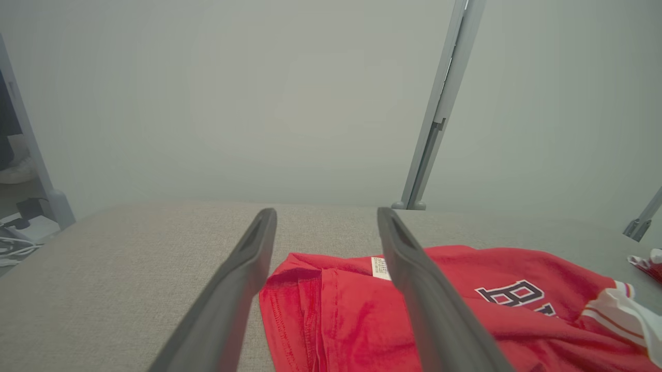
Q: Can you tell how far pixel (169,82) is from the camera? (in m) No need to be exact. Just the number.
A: 0.56
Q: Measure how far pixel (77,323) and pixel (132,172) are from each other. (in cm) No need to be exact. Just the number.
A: 55
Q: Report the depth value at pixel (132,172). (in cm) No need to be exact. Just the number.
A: 64
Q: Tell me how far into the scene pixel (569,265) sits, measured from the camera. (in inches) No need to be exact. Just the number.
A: 11
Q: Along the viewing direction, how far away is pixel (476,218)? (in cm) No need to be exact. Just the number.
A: 48
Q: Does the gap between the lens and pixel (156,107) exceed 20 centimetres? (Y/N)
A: Y
